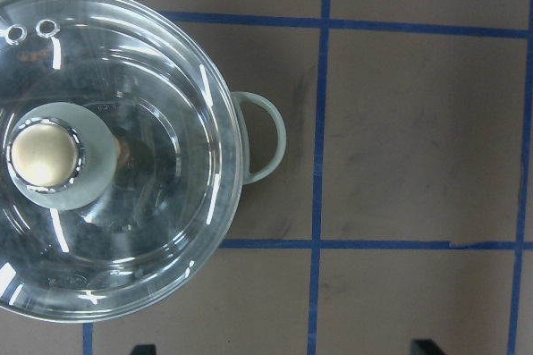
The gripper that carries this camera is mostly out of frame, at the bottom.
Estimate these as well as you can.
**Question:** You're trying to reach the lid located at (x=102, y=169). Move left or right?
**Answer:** left

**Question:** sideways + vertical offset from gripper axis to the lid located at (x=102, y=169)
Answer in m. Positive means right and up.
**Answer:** -0.106, 0.067

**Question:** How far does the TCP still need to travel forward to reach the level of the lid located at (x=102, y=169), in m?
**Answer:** 0.111

